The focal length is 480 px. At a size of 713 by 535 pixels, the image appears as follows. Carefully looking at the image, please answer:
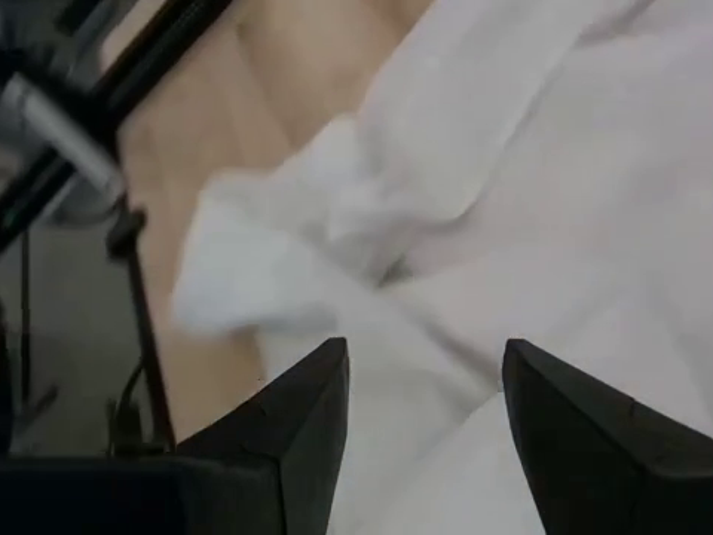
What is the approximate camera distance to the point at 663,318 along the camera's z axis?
0.696 feet

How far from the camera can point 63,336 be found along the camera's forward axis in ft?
6.878

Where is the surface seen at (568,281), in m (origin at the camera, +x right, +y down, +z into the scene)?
(0.109, 0.007, 0.242)

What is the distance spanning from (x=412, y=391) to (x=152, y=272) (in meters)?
0.311

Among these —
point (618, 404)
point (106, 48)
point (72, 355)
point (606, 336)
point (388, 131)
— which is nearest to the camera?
point (618, 404)

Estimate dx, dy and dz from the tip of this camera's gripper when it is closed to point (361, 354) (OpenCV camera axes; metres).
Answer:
(-0.013, 0.029, 0.159)

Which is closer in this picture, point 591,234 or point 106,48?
point 591,234

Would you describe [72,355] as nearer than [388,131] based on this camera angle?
No

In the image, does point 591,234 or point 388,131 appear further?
point 388,131

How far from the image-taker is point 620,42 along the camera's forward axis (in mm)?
265

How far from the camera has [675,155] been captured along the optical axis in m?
0.230

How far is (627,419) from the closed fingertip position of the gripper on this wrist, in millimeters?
49

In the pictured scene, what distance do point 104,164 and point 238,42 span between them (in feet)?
0.646

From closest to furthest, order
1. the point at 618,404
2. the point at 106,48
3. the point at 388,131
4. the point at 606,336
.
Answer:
the point at 618,404 < the point at 606,336 < the point at 388,131 < the point at 106,48

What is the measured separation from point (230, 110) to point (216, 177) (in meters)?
0.070

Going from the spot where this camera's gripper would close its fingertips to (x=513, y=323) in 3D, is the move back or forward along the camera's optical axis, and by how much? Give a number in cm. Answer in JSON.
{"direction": "forward", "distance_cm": 14.0}

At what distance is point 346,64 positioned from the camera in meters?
0.396

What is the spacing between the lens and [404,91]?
0.336 metres

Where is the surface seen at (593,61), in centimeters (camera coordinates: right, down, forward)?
(13.8, -11.9, 27.1)

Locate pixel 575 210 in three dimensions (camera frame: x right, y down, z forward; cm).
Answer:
(11.7, -3.1, 25.1)

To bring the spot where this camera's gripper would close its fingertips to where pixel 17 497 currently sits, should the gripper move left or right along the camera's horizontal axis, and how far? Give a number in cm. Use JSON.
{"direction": "left", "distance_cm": 4.2}

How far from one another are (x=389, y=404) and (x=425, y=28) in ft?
0.881

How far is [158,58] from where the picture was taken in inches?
21.82

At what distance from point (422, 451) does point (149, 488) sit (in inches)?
9.18

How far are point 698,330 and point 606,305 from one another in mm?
39

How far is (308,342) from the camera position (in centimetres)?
29.3

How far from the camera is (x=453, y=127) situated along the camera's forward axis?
0.311 m
